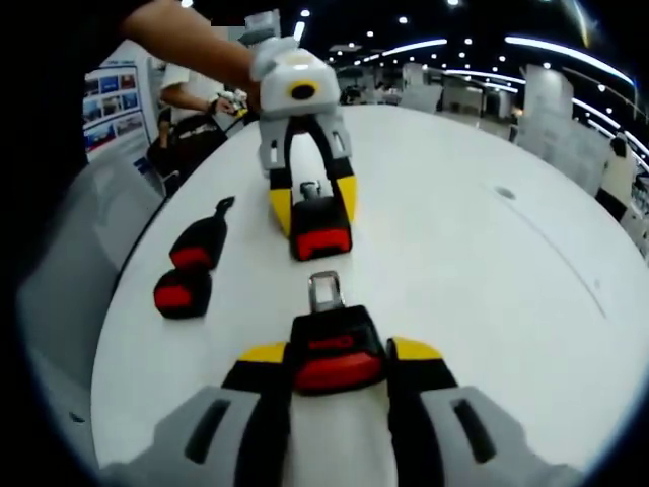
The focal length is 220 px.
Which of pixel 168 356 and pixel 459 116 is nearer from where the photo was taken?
pixel 168 356

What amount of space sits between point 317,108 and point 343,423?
25.0 cm

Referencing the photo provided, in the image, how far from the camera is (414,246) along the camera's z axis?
18.7 centimetres

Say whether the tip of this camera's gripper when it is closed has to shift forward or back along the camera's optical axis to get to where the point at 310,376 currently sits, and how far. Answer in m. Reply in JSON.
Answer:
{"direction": "back", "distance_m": 0.037}

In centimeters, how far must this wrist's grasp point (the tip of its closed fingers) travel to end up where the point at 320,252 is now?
8.1

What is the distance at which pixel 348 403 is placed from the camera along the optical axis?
0.097 m

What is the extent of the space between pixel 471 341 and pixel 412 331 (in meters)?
0.044

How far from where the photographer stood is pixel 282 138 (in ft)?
0.631

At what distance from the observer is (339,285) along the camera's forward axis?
155 mm

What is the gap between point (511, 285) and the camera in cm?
13.7

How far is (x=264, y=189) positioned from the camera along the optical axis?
310 mm

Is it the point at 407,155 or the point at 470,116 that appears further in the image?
the point at 470,116

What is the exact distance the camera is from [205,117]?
0.796 m

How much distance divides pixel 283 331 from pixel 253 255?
9.0 cm

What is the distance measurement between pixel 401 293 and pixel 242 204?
9.47 inches

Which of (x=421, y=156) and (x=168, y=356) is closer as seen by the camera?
(x=168, y=356)

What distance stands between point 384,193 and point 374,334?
0.661 feet

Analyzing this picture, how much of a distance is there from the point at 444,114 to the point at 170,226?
5.963 meters

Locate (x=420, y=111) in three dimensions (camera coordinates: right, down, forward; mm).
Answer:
(606, -943, 1161)

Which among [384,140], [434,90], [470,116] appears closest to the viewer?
[384,140]

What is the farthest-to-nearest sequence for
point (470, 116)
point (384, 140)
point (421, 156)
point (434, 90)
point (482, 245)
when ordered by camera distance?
point (470, 116)
point (434, 90)
point (384, 140)
point (421, 156)
point (482, 245)

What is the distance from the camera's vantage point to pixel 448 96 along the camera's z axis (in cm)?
393.3

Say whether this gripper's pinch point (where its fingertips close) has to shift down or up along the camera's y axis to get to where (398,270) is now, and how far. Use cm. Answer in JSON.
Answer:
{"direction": "up", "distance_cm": 4.4}

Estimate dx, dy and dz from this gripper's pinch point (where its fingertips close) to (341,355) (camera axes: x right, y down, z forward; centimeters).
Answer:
(0.0, -1.1, -3.3)

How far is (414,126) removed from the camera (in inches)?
25.17

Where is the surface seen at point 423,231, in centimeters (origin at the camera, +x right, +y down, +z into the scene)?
(9.1, -1.6, 20.0)

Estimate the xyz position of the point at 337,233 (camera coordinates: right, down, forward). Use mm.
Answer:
(4, -12, 175)
